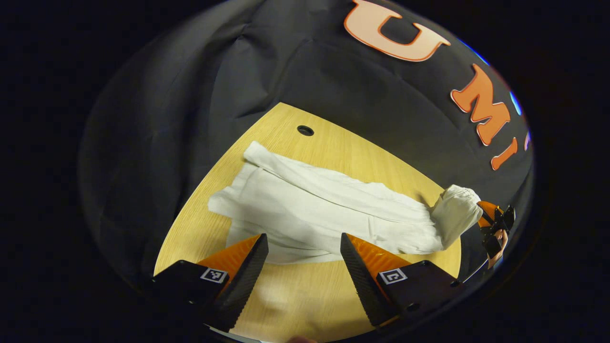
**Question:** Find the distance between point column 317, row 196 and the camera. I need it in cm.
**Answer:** 28.7

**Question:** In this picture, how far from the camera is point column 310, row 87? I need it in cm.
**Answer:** 44.6

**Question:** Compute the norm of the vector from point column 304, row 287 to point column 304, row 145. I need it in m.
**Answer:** 0.365

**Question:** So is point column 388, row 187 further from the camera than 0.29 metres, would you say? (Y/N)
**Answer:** Y

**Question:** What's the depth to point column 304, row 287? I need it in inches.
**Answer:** 6.6

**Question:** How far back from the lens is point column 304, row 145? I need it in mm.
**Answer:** 403

